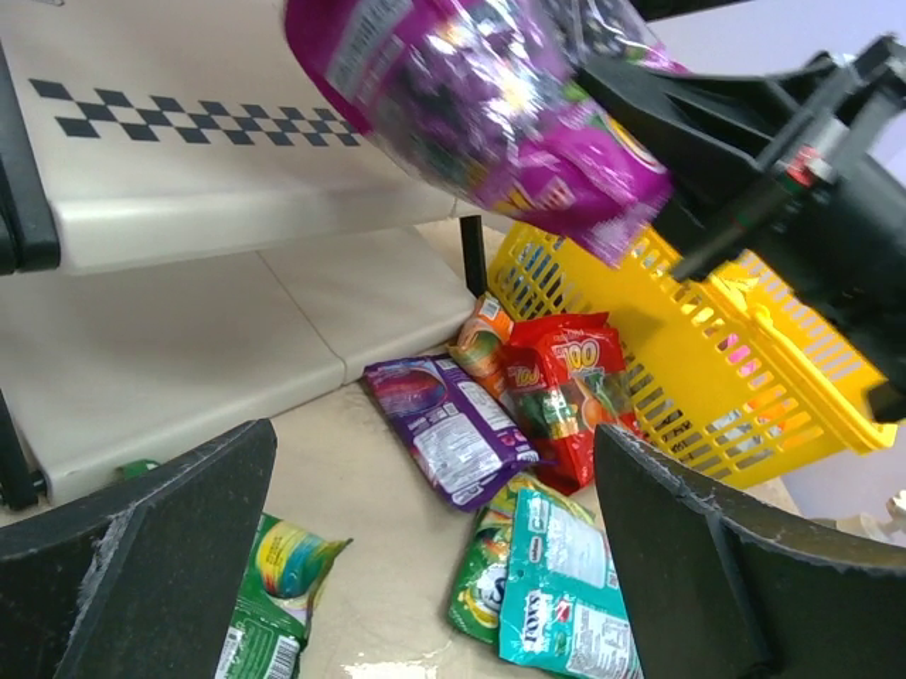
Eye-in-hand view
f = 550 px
(1) I'd like the real length of the purple bag @ column 467, row 446, please. In meters, please. Roughly is fine. Tell me briefly.
Solution: Roughly 0.15 m at its longest.
(2) Please estimate how far the purple bag @ column 467, row 446 lies from the magenta candy bag @ column 457, row 85. In meters, please. Roughly is fine. Tell me briefly.
Solution: Straight line: 0.35 m.
(3) Quick check: how far is the red bag @ column 564, row 361 from the teal bag @ column 564, row 621? In meters, please. Roughly is fine. Tell me briefly.
Solution: roughly 0.24 m
